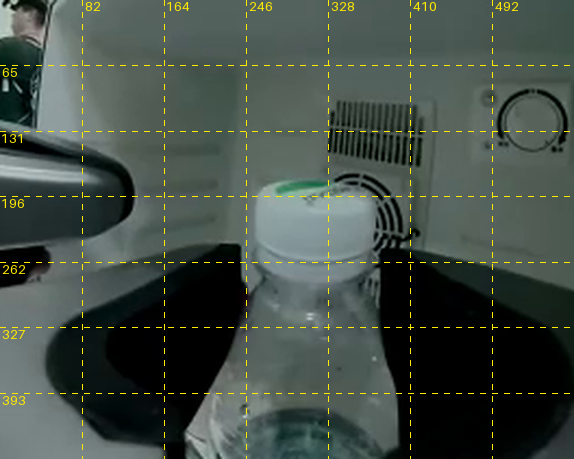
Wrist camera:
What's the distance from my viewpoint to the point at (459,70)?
0.188 m
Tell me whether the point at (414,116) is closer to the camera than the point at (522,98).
No
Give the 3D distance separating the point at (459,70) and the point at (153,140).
0.267 m
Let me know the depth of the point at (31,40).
1.375 m
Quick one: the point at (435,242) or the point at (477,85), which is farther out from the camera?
The point at (435,242)
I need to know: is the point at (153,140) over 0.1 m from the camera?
Yes
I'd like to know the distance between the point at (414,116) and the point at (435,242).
0.094 m
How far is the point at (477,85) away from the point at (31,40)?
2.138 m
